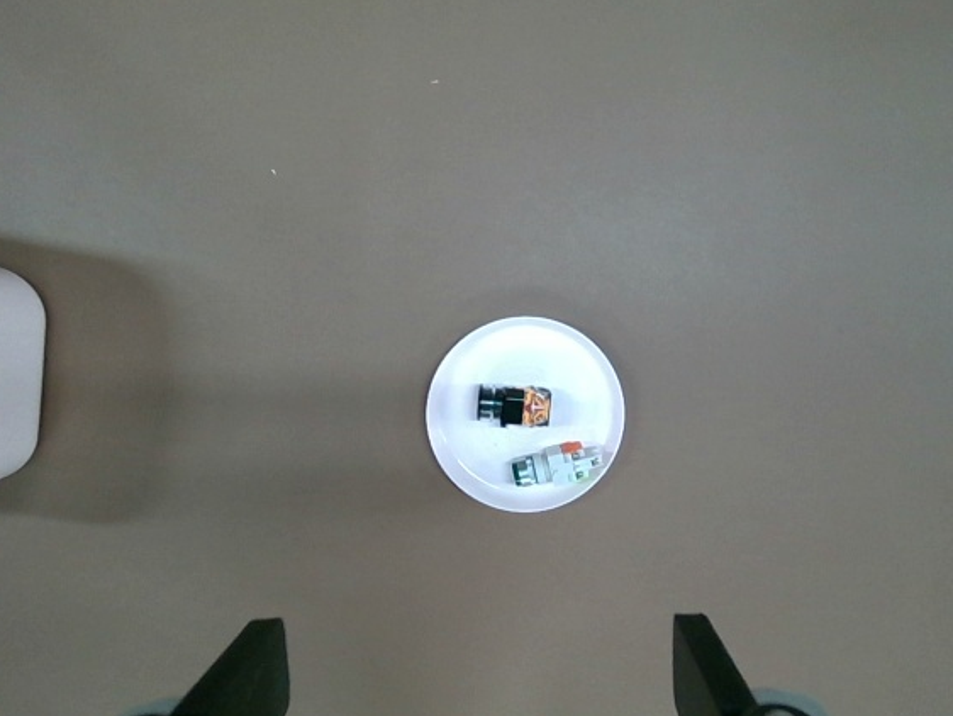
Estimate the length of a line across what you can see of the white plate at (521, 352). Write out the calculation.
Actual span ≈ 18.4 cm
Edge pixels: (456, 483), (594, 346)
Apparent span = √((594 - 456)² + (483 - 346)²) = 194 px
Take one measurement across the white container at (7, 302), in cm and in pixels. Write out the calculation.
Actual span ≈ 17.7 cm
Edge pixels: (11, 274), (11, 472)
Apparent span = 472 - 274 = 198 px
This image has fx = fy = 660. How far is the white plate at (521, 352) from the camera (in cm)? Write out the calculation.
Distance = focal length · actual span / apparent span = 660 · 18.4 / 194 = 62.6 cm
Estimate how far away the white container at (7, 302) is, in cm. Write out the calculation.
Distance = focal length · actual span / apparent span = 660 · 17.7 / 198 = 59.0 cm
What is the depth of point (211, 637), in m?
0.654
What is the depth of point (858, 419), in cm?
63.6
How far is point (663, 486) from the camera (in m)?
0.641
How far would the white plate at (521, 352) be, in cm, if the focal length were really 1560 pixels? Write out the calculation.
Distance = focal length · actual span / apparent span = 1560 · 18.4 / 194 = 148.0 cm
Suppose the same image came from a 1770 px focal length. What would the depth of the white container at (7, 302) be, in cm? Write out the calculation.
Distance = focal length · actual span / apparent span = 1770 · 17.7 / 198 = 158.2 cm
